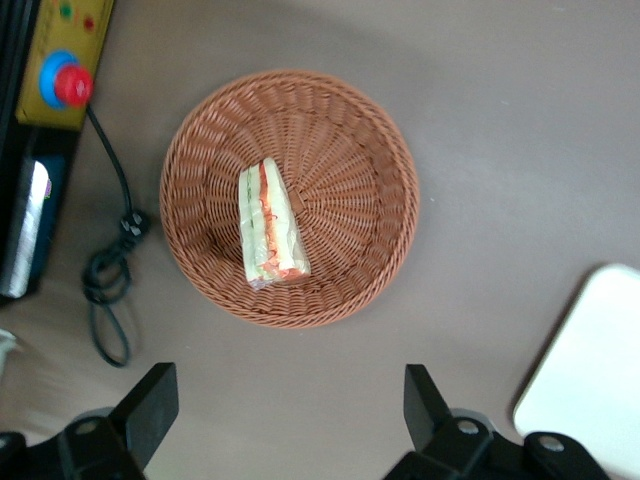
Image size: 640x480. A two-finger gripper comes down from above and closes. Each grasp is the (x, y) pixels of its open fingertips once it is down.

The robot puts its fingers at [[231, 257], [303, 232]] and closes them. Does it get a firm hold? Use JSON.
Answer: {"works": true}

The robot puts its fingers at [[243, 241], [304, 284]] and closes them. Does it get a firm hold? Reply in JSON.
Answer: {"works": false, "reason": "slips"}

